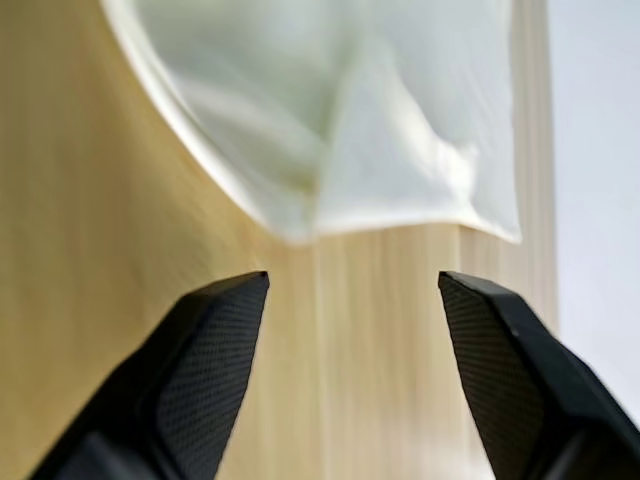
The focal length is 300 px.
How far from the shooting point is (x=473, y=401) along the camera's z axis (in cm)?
7.6

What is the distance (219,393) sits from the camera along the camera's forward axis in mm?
68

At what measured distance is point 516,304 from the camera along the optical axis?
6.8cm

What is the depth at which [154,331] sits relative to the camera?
0.062 metres

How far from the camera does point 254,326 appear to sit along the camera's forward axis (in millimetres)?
90

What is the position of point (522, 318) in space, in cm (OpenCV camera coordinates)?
(4.1, 1.3, 6.4)

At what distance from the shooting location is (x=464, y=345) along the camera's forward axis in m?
0.081

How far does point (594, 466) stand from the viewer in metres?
0.048

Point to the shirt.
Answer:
[340, 120]

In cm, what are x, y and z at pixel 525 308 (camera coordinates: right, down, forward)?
(4.4, 1.2, 6.7)

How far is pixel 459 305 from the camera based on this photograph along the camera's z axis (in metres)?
0.084
